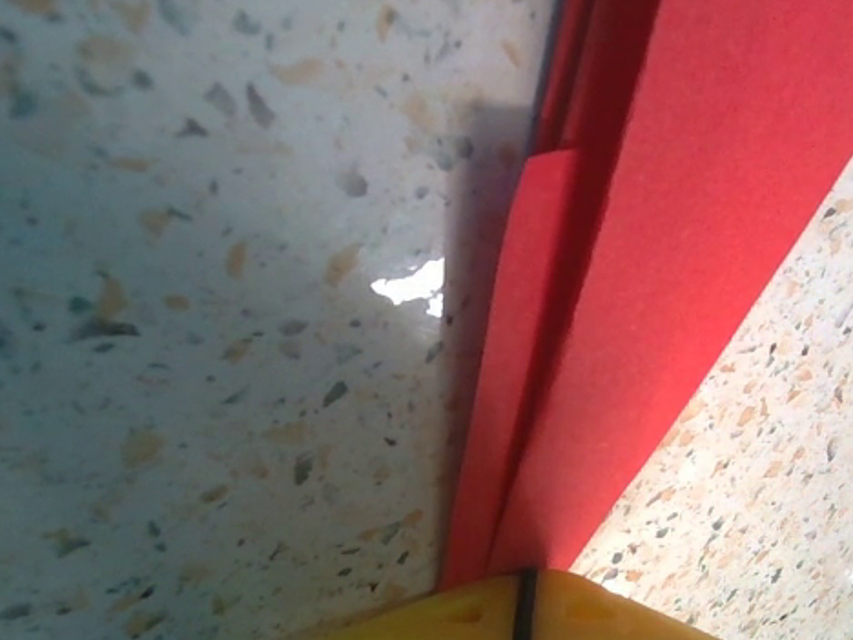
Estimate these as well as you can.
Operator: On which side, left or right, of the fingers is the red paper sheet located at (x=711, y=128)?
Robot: right
